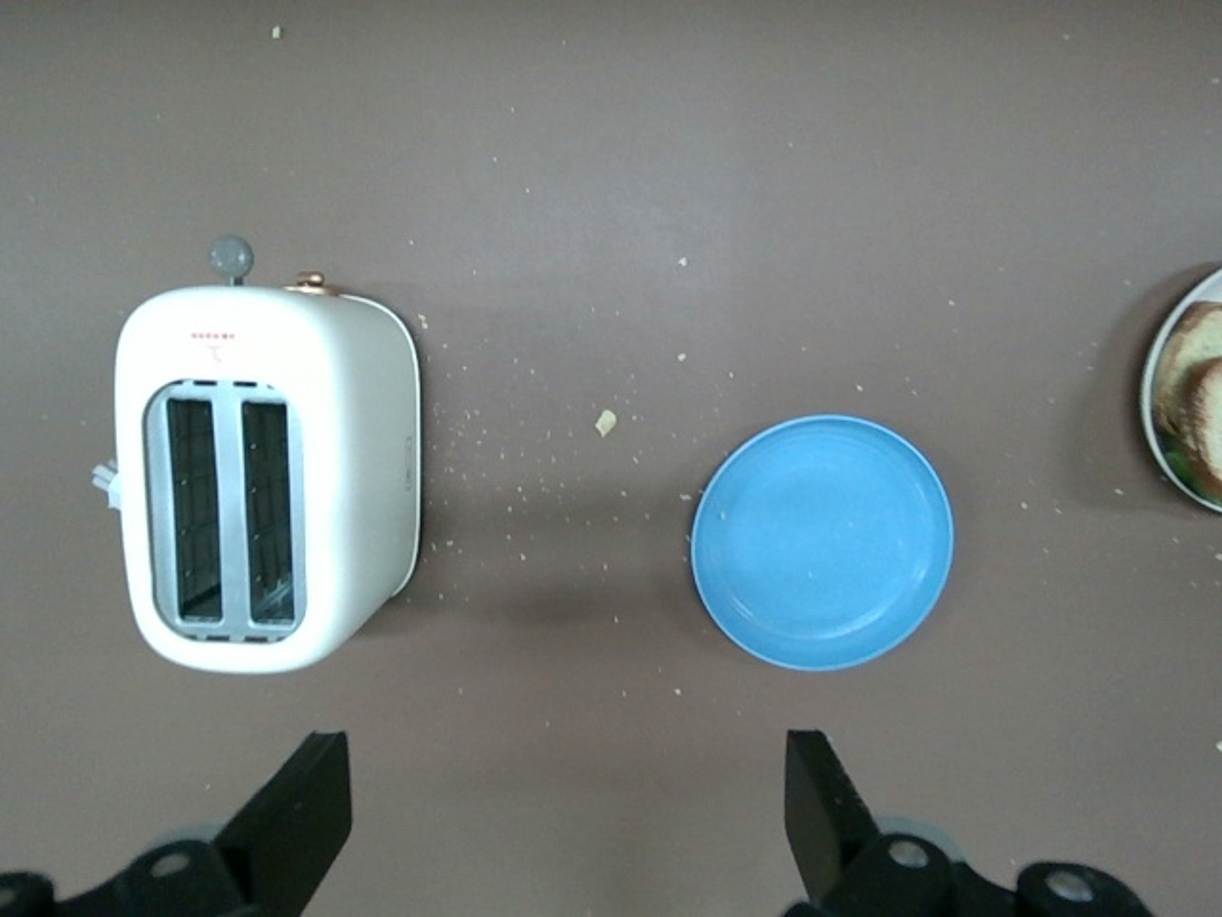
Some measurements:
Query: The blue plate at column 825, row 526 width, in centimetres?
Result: 19.7 centimetres
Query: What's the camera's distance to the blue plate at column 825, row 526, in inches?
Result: 22.5 inches
